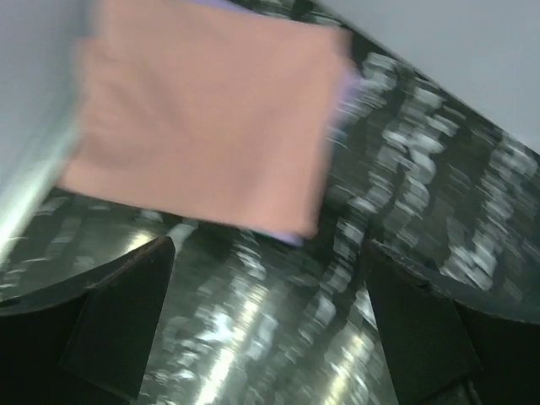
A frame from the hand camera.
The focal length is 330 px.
How far must I push the gripper forward so the fingertips line up with the cloth near (207, 100) (mm)? 188
By how much, and which way, is the cloth near (207, 100) off to the side of the gripper (mm)? Positive means right. -59
